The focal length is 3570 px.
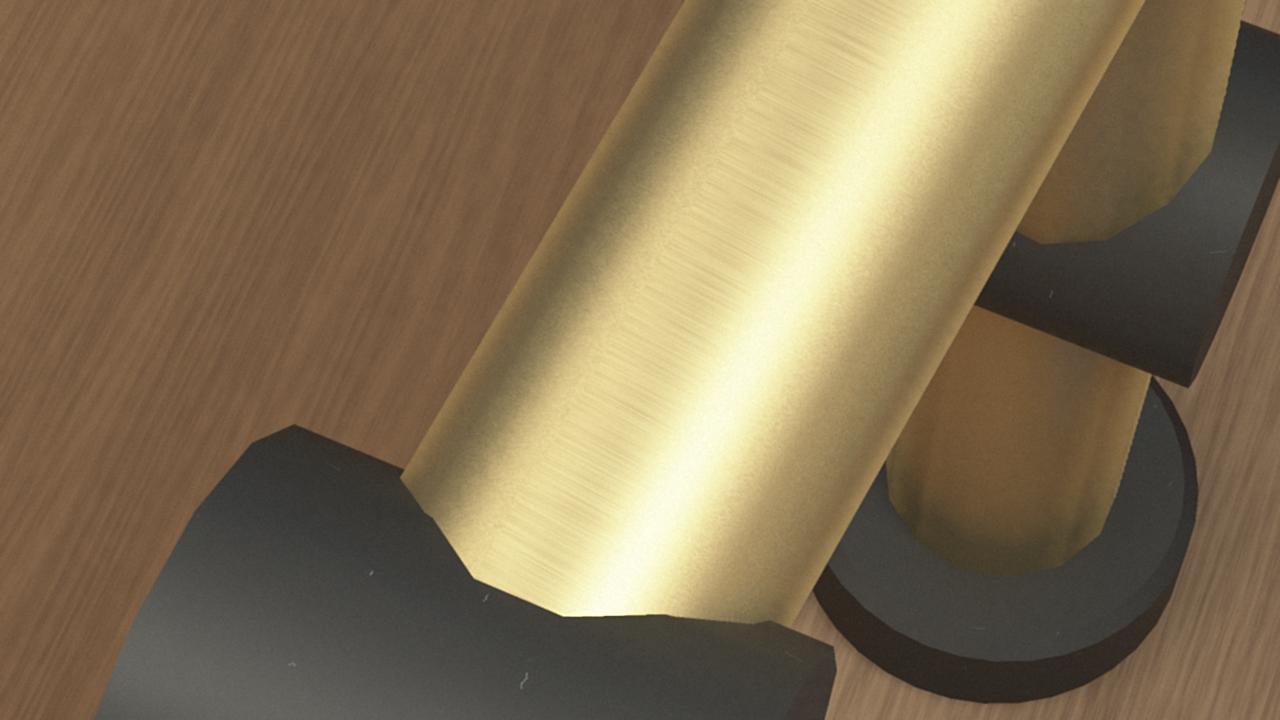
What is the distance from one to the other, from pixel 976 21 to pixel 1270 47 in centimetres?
24.8

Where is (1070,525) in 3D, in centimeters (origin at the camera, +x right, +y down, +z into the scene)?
(10.2, 3.9, 84.4)

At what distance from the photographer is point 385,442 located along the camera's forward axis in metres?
1.91

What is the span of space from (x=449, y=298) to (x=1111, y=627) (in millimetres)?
1119

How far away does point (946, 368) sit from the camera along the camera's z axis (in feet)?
2.58

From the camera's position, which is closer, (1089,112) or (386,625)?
(386,625)

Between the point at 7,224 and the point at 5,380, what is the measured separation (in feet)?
0.32

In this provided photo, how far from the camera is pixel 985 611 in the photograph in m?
0.86

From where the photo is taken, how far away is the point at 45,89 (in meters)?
2.01

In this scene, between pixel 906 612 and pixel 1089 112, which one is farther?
pixel 906 612

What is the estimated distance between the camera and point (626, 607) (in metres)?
0.46

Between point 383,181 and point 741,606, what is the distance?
152.9 cm

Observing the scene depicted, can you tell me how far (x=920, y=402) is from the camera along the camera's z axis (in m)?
0.81

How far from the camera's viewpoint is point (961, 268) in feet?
1.60

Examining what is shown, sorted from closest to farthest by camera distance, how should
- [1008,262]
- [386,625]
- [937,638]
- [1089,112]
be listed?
[386,625]
[1089,112]
[1008,262]
[937,638]

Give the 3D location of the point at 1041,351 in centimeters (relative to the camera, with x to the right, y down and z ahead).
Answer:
(8.6, -0.2, 76.1)

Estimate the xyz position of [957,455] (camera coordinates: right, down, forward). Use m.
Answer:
(0.073, 0.022, 0.817)

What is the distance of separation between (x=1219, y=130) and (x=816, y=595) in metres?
0.23

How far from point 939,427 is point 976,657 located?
7.4 cm

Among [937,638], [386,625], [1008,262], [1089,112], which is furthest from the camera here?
[937,638]

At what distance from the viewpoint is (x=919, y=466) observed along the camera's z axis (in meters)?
0.84

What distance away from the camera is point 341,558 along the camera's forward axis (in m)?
0.46

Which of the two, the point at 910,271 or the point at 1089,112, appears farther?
the point at 1089,112
